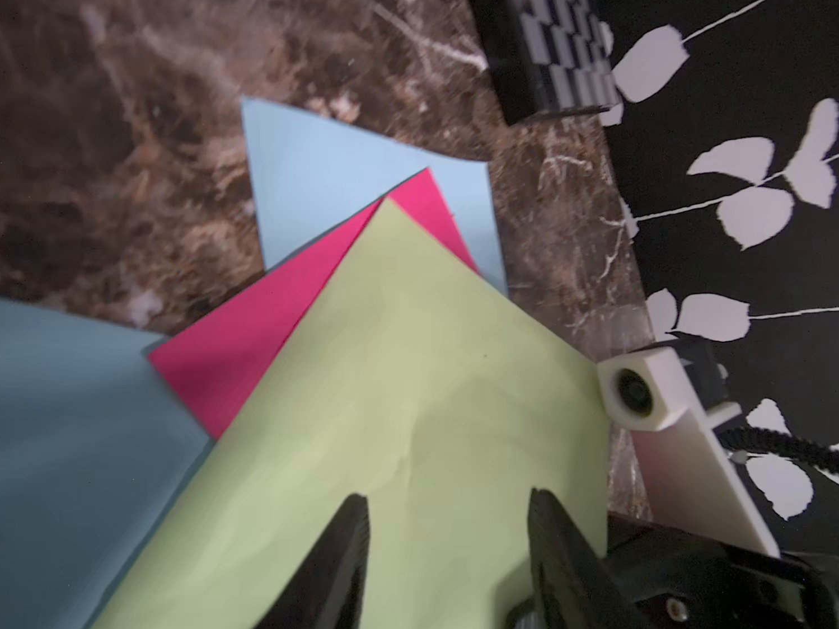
### Report fingertip-to-top green sheet near (x=409, y=403) range. In meters, please.
Estimated at 0.066 meters.

